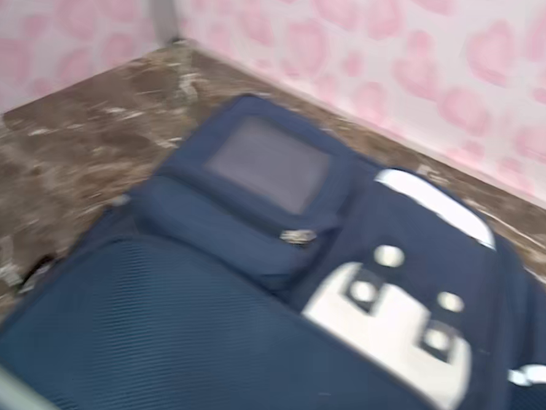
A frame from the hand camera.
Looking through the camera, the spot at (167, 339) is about 9.0 in away.
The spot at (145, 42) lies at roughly 32.0 in from the camera.
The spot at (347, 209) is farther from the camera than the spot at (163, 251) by 2.7 in.
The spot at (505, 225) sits 17.4 in from the camera.
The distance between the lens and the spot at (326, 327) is 9.9 in.
